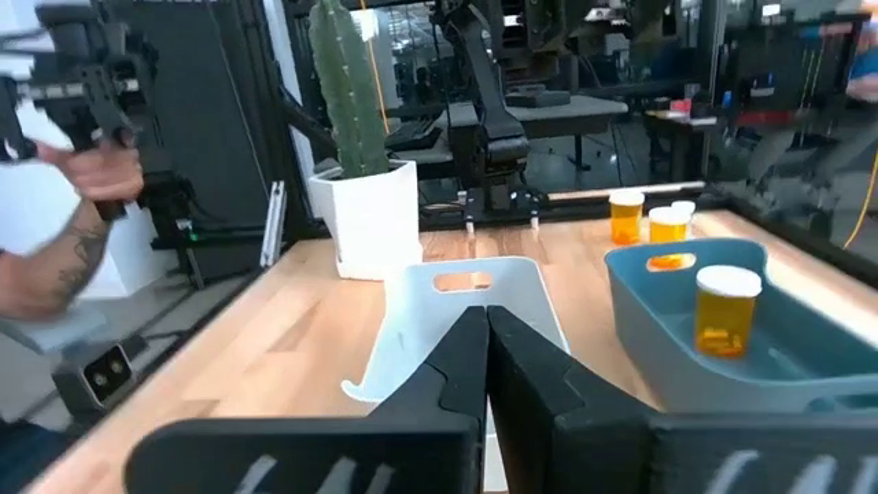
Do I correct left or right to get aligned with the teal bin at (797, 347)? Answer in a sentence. For alignment with the teal bin, the direction of travel is right.
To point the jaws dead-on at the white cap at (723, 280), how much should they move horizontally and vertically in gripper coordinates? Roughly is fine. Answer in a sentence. To line the gripper up with the white cap at (723, 280) in its own frame, it should move 8 inches right and 4 inches down.
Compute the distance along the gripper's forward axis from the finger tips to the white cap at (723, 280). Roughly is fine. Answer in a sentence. The white cap at (723, 280) lies ahead of the gripper tips, along the gripper axis, by 9 inches.
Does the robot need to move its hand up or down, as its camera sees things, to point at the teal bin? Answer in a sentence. Going by the hand-eye camera, the hand must shift toward the teal bin down.
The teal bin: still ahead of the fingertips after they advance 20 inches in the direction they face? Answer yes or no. no
